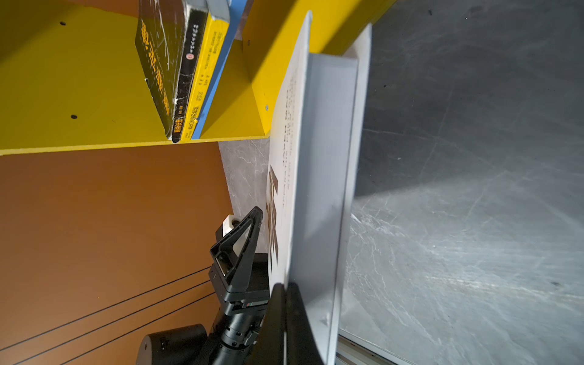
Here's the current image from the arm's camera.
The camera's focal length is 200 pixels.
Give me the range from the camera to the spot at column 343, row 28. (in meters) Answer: 0.222m, roughly.
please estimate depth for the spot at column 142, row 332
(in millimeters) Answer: Maybe 534mm.
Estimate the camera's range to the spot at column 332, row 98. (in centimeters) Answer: That's 8.3cm.
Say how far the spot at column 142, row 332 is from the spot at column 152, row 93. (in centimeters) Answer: Estimated: 57.6cm.
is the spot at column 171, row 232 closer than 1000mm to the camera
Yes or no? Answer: yes
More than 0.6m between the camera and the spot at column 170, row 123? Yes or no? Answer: no
